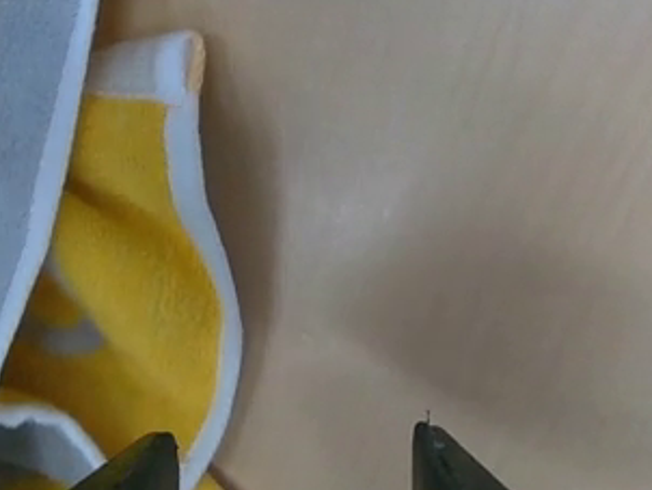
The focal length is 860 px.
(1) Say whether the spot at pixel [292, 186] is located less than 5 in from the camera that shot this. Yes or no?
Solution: No.
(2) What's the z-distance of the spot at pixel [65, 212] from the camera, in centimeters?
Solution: Looks like 17.4 cm.
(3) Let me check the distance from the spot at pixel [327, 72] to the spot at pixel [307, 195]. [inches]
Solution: Roughly 1.0 in.
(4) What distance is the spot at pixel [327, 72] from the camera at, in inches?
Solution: Approximately 6.6 in.
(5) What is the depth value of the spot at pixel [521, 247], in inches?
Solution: Depth: 6.4 in.
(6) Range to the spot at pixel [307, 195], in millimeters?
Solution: It's about 177 mm away.
